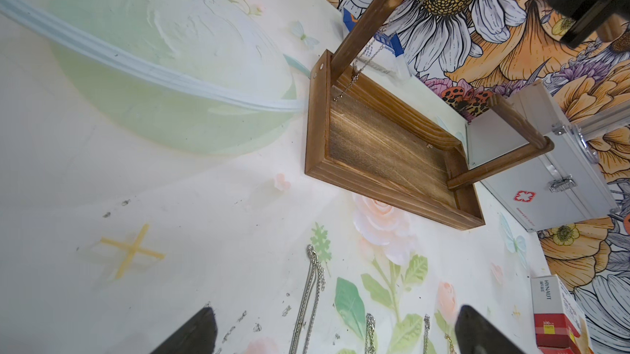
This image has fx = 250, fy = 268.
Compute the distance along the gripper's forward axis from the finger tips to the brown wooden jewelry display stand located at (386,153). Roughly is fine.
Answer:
27cm
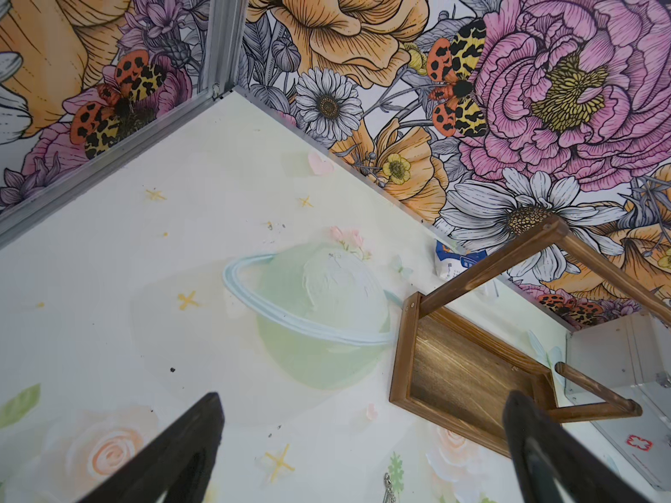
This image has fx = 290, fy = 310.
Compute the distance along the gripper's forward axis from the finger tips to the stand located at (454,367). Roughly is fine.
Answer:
26cm
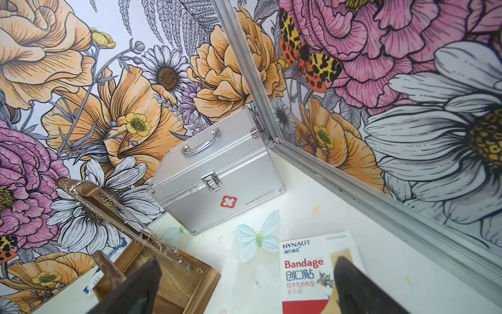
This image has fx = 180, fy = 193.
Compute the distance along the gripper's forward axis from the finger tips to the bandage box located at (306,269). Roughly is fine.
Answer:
9cm
